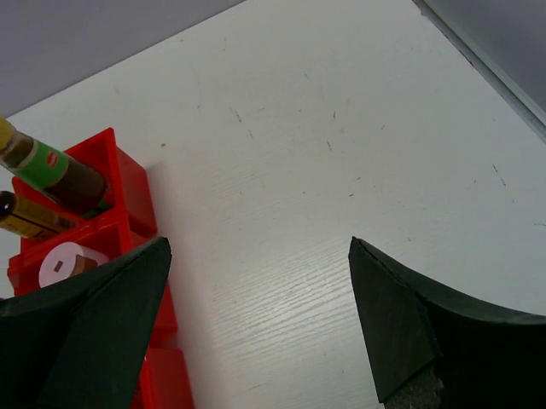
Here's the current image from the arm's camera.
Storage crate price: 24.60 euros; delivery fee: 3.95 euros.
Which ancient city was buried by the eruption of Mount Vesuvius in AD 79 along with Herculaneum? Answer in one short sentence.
Pompeii was buried by that eruption.
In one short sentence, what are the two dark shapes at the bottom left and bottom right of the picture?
They are the black fingers of a gripper.
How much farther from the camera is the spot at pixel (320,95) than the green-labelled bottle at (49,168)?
approximately 137 mm
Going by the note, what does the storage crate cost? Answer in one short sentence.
The storage crate costs 24.60 euros.
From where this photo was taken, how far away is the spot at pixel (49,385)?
approximately 71 mm
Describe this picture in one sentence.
Two dark gripper fingers reach over a scuffed white surface, with red bins holding bottles and a white roll-like item at the left.
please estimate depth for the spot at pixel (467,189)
approximately 328 mm
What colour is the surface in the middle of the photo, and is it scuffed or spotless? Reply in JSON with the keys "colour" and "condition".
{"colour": "white", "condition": "scuffed"}
